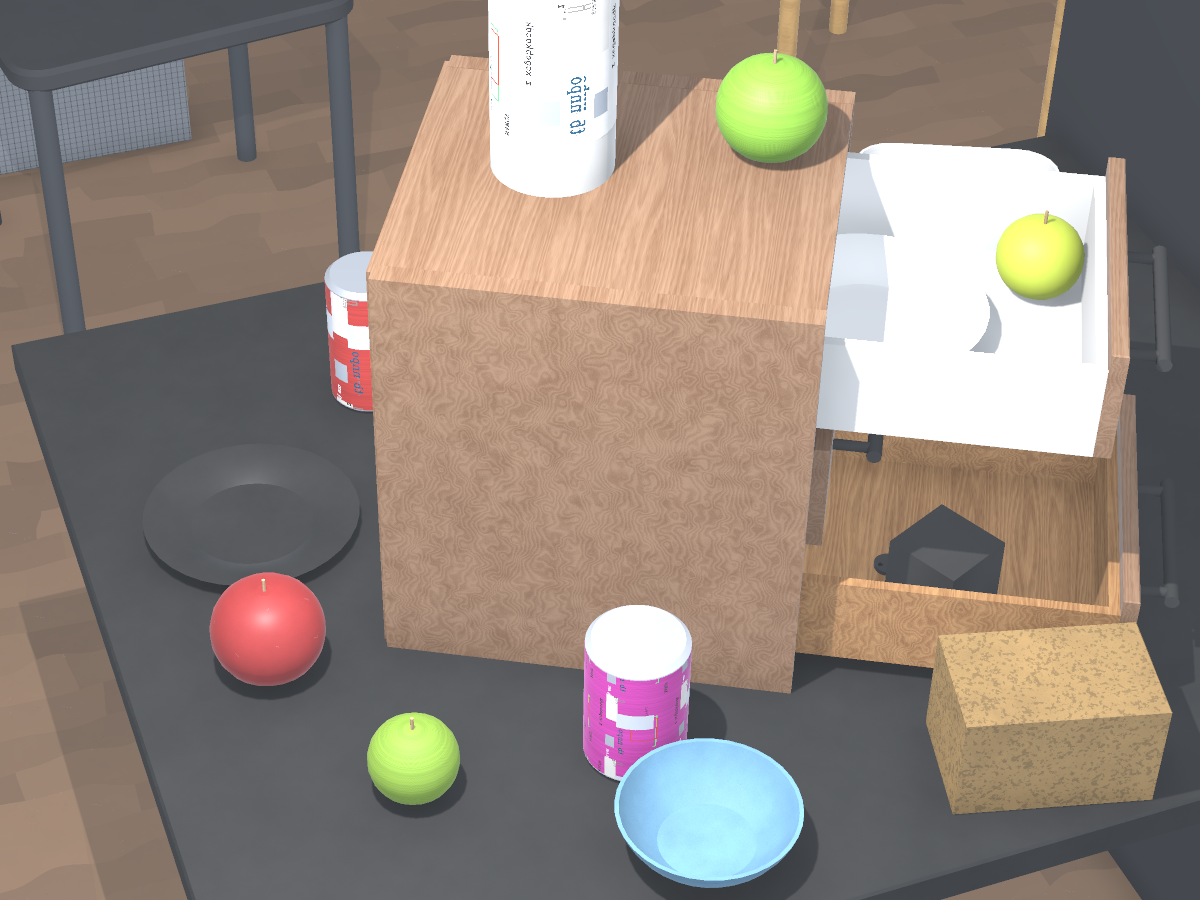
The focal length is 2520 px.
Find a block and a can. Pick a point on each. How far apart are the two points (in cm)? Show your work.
Block: pixel (946, 554), depth ≈ 185.0 cm
Can: pixel (634, 686), depth ≈ 171.2 cm
Offset across the image ≈ 24.6 cm
Depth offset = 185.0 - 171.2 = 13.8 cm
Straight-line distance = √(offset across the image² + depth offset²) = √(24.6² + 13.8²) = 28.2 cm
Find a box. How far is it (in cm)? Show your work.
Location: (1046, 717)
Opposite edges: (927, 726), (1170, 708)
Size in pixels = √((1170 - 927)² + (726 - 708)²) = 244 px
Physical size ≈ 17.5 cm
Depth = focal length × physical size / size in pixels = 2520 × 17.5 / 244 = 180.7 cm
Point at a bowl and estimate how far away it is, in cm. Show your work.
Location: (709, 812)
Opposite edges: (615, 813), (803, 813)
Size in pixels = 803 - 615 = 188 px
Physical size ≈ 12.8 cm
Depth = focal length × physical size / size in pixels = 2520 × 12.8 / 188 = 171.6 cm
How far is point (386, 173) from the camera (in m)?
3.62
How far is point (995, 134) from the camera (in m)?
3.73
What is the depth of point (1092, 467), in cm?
199.8
